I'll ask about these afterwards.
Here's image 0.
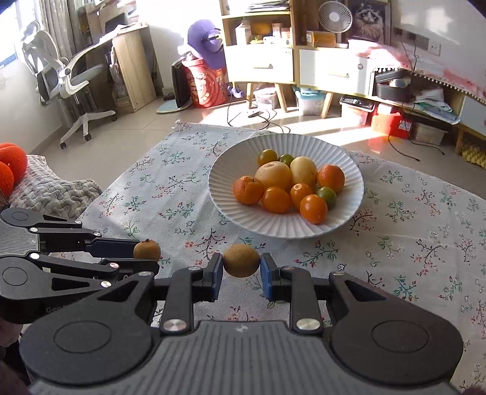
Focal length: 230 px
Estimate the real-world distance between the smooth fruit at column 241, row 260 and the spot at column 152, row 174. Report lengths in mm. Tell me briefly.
Roughly 315mm.
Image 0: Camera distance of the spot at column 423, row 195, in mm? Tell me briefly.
Depth: 289mm.
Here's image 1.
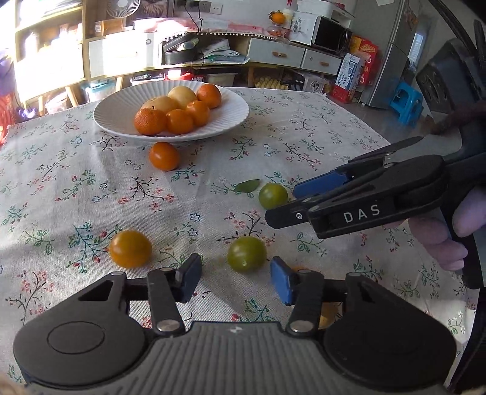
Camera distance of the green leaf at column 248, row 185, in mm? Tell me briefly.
The depth is 237mm.
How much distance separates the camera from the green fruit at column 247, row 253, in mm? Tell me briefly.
It's roughly 159mm from the lens.
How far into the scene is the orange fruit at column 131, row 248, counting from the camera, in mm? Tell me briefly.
145mm.
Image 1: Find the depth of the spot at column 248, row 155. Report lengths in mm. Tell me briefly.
The camera is 268mm from the spot at column 248, row 155.
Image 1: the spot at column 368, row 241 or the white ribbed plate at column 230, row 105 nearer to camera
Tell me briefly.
The spot at column 368, row 241 is the nearer one.
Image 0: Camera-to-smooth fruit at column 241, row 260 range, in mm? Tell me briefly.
138mm, roughly.
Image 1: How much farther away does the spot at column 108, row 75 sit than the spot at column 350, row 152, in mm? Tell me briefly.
My estimate is 526mm.
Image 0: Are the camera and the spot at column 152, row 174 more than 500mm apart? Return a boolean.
false
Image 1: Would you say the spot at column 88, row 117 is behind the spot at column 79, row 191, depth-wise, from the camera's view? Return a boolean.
true
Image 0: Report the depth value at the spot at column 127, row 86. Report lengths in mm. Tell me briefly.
About 1445mm.
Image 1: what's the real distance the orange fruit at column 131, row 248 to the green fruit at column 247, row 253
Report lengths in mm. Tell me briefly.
82mm or so.
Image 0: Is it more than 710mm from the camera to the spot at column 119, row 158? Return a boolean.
true
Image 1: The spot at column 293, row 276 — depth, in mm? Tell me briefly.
Its depth is about 101mm.
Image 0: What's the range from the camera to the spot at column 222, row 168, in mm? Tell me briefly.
I'd estimate 324mm.
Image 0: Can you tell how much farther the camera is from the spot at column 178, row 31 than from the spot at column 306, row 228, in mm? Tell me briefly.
It's 1027mm deeper.
